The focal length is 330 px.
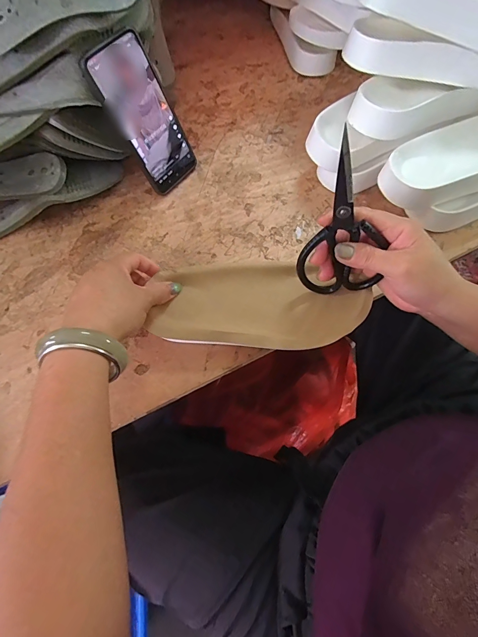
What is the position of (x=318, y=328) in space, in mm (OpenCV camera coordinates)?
(83, 10, 348)

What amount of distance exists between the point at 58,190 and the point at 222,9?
512 mm

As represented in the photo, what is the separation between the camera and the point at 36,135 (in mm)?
394

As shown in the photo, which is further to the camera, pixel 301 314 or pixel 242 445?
pixel 242 445

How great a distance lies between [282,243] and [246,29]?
1.538ft

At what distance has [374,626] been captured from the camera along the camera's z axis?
0.656 ft

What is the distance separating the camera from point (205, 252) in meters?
0.423

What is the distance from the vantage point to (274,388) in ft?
2.850

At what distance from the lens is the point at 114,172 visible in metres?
0.472

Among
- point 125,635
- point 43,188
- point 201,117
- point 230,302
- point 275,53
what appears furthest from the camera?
point 275,53

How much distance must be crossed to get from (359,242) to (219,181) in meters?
0.248

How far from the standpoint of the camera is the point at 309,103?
1.726 feet

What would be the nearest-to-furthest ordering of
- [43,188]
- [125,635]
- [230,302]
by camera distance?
[125,635] < [230,302] < [43,188]

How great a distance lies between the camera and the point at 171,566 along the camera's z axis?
41.6 cm

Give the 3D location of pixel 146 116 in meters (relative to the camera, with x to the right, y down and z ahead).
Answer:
(-0.111, -0.243, 0.401)

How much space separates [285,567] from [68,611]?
26.8 centimetres

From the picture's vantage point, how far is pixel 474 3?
1.117 feet

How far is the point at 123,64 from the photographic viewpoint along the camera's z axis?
0.360 metres

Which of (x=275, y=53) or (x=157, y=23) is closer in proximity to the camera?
(x=157, y=23)

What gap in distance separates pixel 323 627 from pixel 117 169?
0.589 metres

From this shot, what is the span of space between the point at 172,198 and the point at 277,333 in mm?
250

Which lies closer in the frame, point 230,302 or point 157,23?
point 230,302

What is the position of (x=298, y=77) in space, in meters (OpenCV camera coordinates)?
(0.098, -0.397, 0.550)
